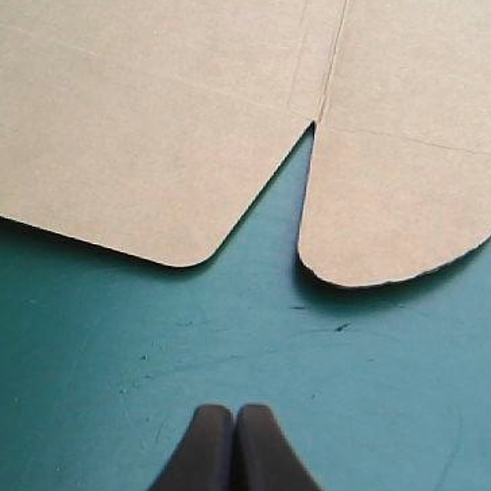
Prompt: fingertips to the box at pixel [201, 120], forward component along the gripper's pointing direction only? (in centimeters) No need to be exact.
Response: 22

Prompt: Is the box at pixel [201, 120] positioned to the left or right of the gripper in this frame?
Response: left

